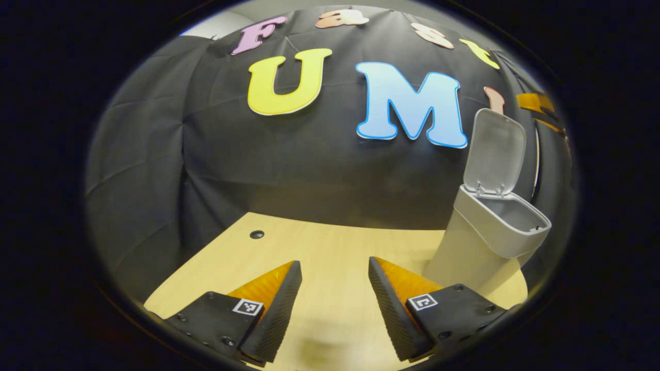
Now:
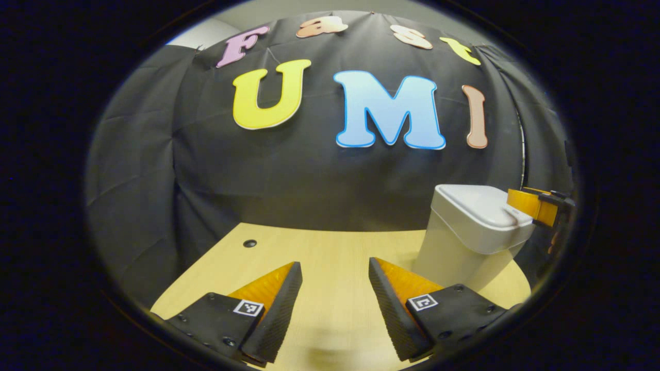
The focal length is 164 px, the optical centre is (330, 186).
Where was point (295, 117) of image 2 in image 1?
[313, 105]
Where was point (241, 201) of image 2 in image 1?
[251, 190]
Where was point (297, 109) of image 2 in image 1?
[316, 96]
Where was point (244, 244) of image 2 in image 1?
[251, 235]
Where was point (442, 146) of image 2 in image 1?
[464, 145]
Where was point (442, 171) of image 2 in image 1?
[462, 171]
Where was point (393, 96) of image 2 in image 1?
[417, 90]
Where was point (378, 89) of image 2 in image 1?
[402, 82]
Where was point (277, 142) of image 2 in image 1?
[293, 130]
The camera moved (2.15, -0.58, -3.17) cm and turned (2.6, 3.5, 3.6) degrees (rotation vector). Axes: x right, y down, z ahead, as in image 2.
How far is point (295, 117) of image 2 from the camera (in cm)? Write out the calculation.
In image 1: (313, 105)
Lens distortion: too large to triangulate
Depth by eye ≈ 55.9 cm
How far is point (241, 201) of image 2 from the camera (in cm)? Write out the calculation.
In image 1: (251, 190)
Lens distortion: too large to triangulate
Depth by eye ≈ 71.6 cm
